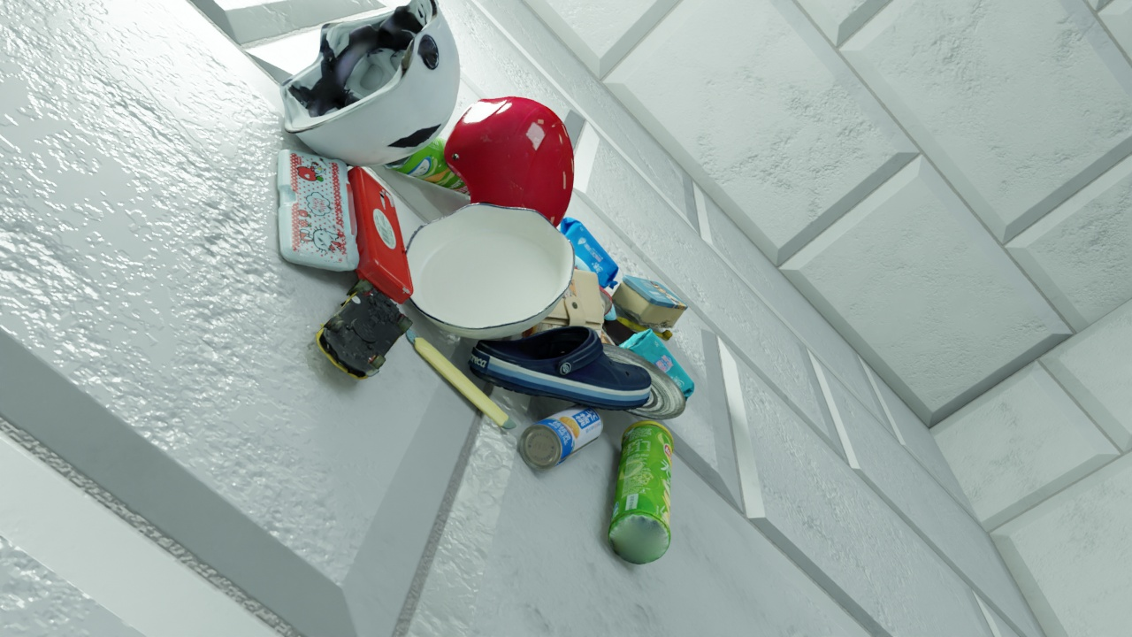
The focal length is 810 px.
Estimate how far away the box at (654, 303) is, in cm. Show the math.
Edges: (618, 284), (678, 319)
Actual span: about 12.9 cm
Span in pixels = sqrt((678 - 618)^2 + (319 - 284)^2) = 69 px
Distance from the camera = focal length * actual span / span in pixels = 810 * 12.9 / 69 = 151.4 cm
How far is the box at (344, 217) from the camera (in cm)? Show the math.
Edges: (280, 150), (405, 300)
Actual span: about 22.0 cm
Span in pixels = sqrt((405 - 280)^2 + (300 - 150)^2) = 195 px
Distance from the camera = focal length * actual span / span in pixels = 810 * 22.0 / 195 = 91.4 cm
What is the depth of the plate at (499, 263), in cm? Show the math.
Edges: (409, 269), (573, 269)
Actual span: about 19.7 cm
Span in pixels = 573 - 409 = 164 px
Distance from the camera = focal length * actual span / span in pixels = 810 * 19.7 / 164 = 97.3 cm
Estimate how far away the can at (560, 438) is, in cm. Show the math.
Edges: (523, 459), (595, 411)
Actual span: about 10.4 cm
Span in pixels = sqrt((595 - 523)^2 + (459 - 411)^2) = 87 px
Distance from the camera = focal length * actual span / span in pixels = 810 * 10.4 / 87 = 96.8 cm
